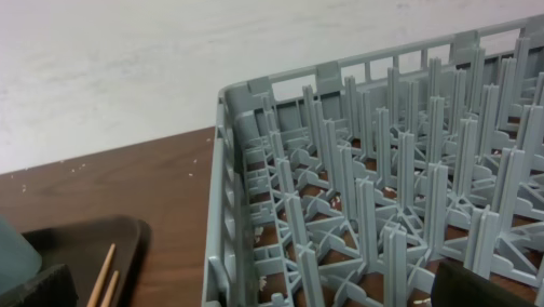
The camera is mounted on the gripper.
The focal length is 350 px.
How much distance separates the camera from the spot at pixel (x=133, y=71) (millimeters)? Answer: 556
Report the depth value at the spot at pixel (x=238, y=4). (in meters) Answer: 0.527
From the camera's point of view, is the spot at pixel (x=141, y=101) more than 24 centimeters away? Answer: yes
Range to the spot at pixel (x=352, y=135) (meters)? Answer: 0.468
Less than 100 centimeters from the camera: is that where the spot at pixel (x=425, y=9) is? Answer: yes
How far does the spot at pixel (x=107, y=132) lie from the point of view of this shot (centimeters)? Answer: 59.7
